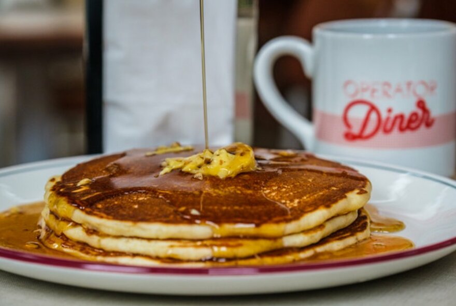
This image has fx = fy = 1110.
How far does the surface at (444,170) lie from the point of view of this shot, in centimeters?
Around 65.8 cm.

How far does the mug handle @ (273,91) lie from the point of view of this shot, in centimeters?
Around 70.9 cm.

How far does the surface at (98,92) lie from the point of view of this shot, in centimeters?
Around 77.7 cm.

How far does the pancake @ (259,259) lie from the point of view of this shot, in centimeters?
Around 45.4 cm.

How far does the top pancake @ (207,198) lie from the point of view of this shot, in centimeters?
Around 47.5 cm.

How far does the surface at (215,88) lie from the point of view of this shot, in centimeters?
Around 79.1 cm.

